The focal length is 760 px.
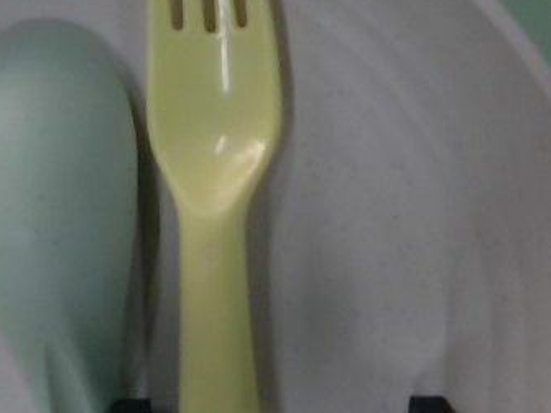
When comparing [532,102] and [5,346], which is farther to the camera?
[5,346]

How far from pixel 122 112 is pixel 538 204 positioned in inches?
3.03

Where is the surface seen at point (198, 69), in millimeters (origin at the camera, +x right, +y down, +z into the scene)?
(-14, -25, 140)

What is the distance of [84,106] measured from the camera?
13.8 cm

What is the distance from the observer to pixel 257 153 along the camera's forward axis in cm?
14.3

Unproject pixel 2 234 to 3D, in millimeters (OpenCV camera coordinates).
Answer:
(-50, 5, 138)

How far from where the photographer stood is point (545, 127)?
0.431ft

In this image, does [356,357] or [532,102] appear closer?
[532,102]

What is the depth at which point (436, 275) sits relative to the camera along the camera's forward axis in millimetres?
151

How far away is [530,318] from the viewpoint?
0.145m

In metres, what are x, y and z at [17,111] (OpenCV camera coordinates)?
(-0.047, -0.017, 0.135)

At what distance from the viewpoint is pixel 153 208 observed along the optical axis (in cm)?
15.2

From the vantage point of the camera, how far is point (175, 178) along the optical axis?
144 millimetres

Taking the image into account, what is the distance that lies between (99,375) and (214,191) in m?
0.043

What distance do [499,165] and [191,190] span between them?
0.056m

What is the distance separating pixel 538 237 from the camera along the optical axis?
140 millimetres

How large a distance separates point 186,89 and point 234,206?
0.078 ft

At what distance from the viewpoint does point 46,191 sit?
5.39 inches

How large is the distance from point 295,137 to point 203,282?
0.109 ft

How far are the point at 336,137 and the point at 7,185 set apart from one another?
2.45 inches
